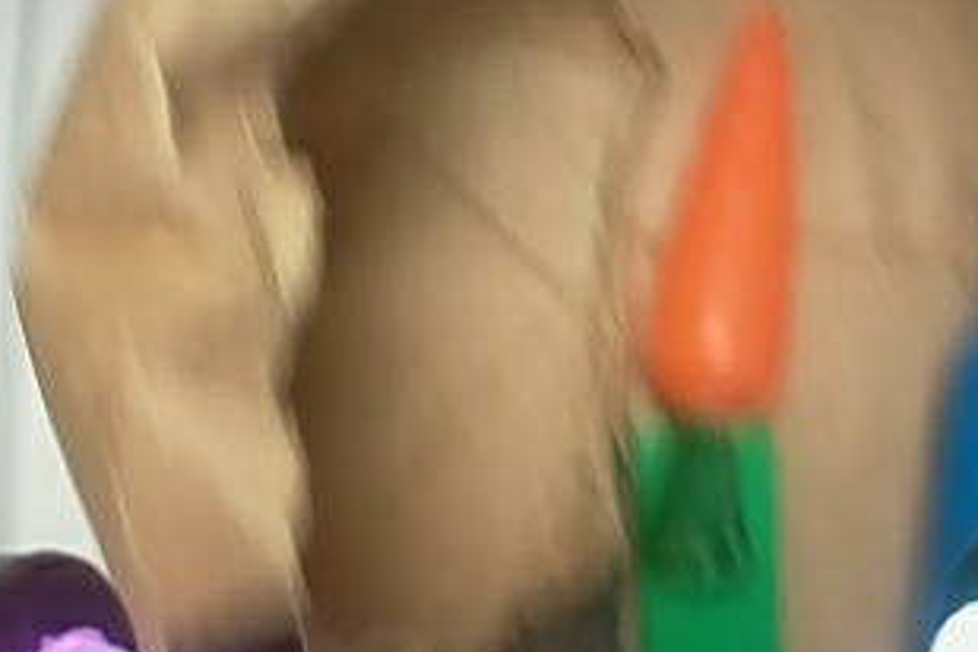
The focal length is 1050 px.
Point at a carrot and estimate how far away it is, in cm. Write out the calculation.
Position in the image: (729, 257)
Edge pixels: (680, 201), (793, 217)
Size in the image = sqrt((793 - 680)^2 + (217 - 201)^2) = 114 px
Real size: about 2.5 cm
Depth = focal length * real size / size in the image = 1050 * 2.5 / 114 = 23.0 cm
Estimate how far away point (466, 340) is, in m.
0.239
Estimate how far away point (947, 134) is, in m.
0.243
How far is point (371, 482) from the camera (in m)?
0.235
